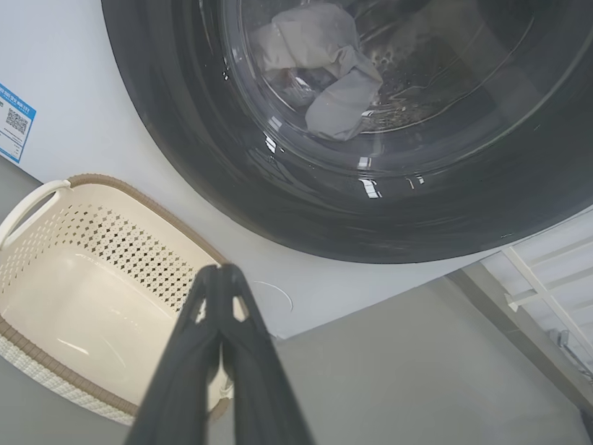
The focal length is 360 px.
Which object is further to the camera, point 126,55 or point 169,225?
point 169,225

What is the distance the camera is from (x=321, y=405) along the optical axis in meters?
0.642

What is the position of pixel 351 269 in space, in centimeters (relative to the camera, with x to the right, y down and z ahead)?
(6.8, 6.1, 48.1)

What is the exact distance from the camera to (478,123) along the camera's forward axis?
0.356 m

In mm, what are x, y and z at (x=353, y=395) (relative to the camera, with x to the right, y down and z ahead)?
(106, 336, 723)

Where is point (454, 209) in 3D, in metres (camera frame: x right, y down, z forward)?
(0.144, -0.012, 0.359)

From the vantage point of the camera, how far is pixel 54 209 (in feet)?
1.141

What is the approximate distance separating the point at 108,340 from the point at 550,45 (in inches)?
21.35

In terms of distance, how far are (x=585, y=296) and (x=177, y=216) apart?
1.329 m

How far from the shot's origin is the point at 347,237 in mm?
382

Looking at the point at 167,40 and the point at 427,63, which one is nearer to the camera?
the point at 167,40

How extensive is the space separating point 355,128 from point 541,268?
3.580ft

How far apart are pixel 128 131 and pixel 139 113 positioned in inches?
2.24

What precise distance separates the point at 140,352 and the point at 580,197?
0.494 meters

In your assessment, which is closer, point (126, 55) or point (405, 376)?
point (126, 55)

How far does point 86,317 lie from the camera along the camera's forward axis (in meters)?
0.412

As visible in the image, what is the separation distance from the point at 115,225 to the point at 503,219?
42.4cm

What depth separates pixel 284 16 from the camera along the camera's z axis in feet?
1.175

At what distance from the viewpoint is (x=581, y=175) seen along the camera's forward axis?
32.3cm

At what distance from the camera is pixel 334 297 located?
0.524 metres

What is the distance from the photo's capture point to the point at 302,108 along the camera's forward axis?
386mm

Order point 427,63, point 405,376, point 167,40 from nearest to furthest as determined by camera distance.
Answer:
1. point 167,40
2. point 427,63
3. point 405,376

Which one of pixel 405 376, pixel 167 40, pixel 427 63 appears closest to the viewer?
pixel 167 40
